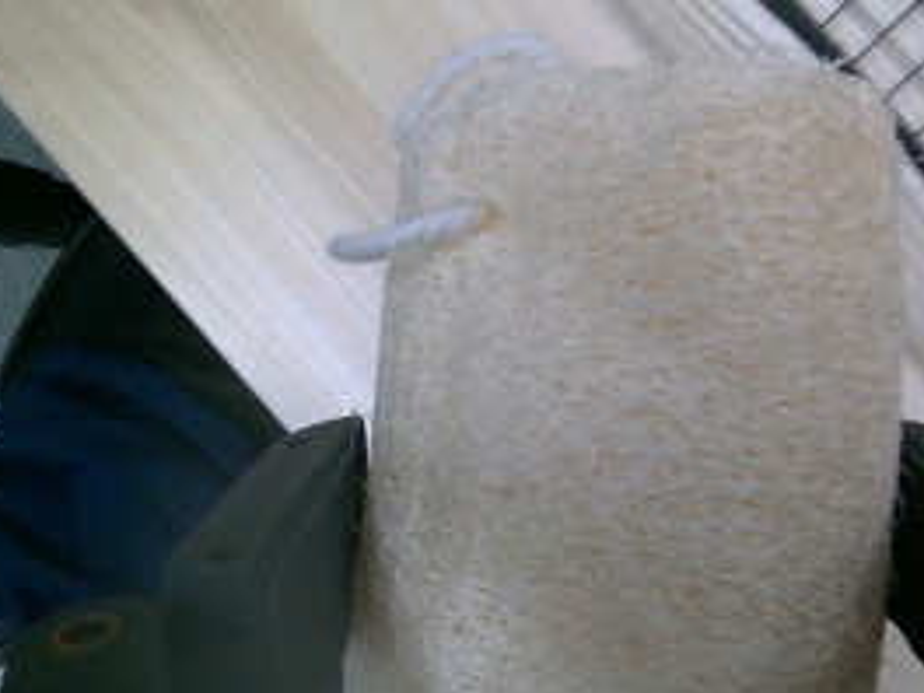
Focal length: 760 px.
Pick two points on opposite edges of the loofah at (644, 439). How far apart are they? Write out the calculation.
Real size ≈ 4.7 cm
Edges: (372, 439), (897, 439)
Size in pixels = 897 - 372 = 525 px
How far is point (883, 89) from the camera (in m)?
0.208
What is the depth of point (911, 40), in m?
0.204
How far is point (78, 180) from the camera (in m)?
0.287
